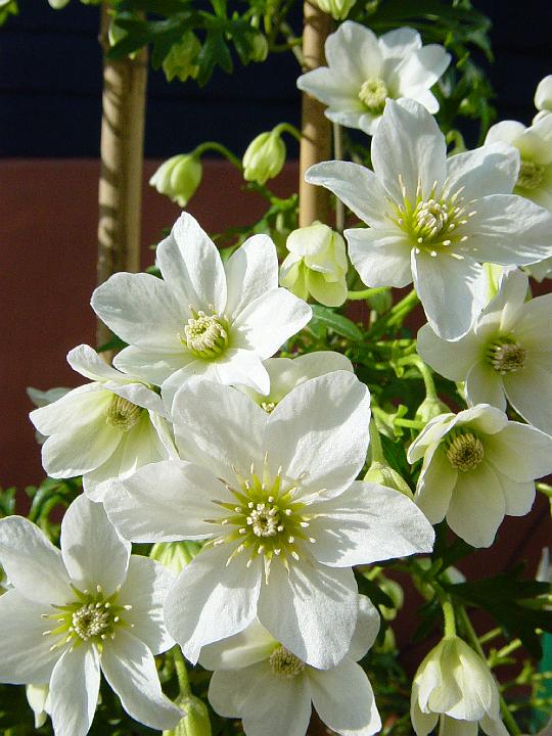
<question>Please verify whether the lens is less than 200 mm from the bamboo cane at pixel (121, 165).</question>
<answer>nope</answer>
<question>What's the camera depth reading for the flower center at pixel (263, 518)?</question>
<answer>The depth is 221 mm.</answer>
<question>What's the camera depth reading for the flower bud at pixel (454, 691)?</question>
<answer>240 mm, roughly.</answer>
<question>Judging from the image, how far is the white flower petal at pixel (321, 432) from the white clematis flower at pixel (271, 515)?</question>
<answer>Approximately 19 mm.</answer>
